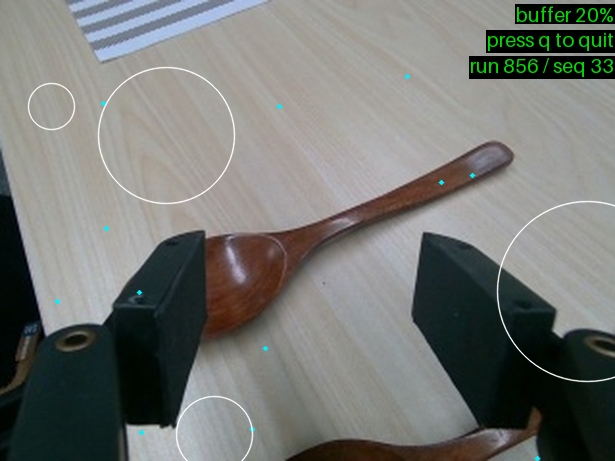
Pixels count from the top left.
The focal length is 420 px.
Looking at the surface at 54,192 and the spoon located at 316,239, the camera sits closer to the spoon located at 316,239.
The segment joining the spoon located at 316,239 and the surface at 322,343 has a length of 4.1 cm.
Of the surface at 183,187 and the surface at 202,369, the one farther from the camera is the surface at 183,187.
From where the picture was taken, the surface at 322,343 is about 15.9 cm away.
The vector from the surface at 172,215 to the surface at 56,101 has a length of 11.9 cm.
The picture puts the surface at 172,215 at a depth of 19.0 cm.
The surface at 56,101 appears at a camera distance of 23.4 cm.
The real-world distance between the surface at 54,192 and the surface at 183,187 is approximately 6.6 cm.
